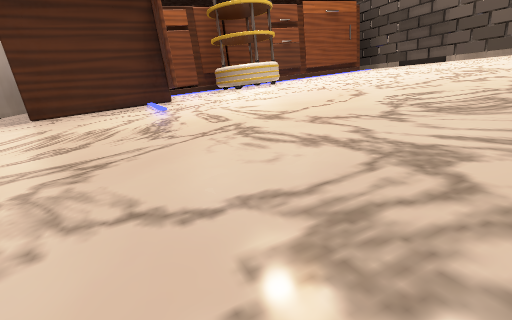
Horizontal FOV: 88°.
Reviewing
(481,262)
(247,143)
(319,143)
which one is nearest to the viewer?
(481,262)

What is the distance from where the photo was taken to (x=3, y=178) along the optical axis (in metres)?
0.332

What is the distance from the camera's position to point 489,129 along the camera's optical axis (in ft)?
0.949

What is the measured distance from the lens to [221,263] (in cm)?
12.8

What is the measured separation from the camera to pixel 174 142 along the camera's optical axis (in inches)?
16.67

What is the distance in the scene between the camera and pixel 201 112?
822 millimetres

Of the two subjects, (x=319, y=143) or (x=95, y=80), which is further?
(x=95, y=80)

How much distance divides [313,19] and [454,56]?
5.403 ft

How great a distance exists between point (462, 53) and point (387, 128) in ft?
11.375

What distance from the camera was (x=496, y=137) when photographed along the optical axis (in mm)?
261

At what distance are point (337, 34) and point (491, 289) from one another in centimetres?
374.1

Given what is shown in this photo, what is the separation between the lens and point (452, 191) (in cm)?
16.9

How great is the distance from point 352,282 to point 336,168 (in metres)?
0.134

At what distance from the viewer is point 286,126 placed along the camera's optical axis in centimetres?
44.2

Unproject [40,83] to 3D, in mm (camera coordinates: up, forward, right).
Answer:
(387, 1344, -1091)

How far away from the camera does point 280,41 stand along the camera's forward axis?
9.926 ft

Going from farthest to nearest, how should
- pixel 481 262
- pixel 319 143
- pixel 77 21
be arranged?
pixel 77 21 > pixel 319 143 > pixel 481 262

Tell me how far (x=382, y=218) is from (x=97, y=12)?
1.719m

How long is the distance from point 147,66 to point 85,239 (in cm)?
157.8

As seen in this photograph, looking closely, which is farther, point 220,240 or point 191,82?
point 191,82

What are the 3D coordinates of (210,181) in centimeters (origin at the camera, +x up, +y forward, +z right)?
(-1.9, 23.7, -4.1)

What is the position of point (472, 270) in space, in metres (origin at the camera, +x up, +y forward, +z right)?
(-0.044, 0.106, 0.087)
